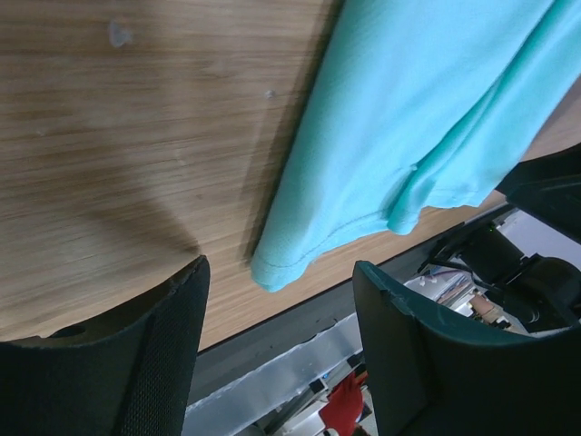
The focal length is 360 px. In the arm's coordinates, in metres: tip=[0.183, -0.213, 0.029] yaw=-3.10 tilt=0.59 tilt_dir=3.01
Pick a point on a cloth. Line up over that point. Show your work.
Cloth: pixel (434, 94)
Where the gripper would land: (265, 239)
Error right in the picture ≈ 0.087 m
Error up in the picture ≈ 0.038 m
Picture right, in the arm's axes = (cos(yaw), sin(yaw)) = (cos(-3.10), sin(-3.10)) = (-0.999, -0.042)
Picture up, in the arm's axes = (-sin(yaw), cos(yaw)) = (0.042, -0.999)
Move = error right × picture right + error up × picture up = 0.087 × (-0.999, -0.042) + 0.038 × (0.042, -0.999) = (-0.085, -0.042) m
New position = tip + move = (0.183, -0.213) + (-0.085, -0.042) = (0.098, -0.255) m
Length of the move = √((-0.085)² + (-0.042)²) = 0.095 m
Lined up before the move (within 0.02 m)? 0.095 ≥ 0.02, so no
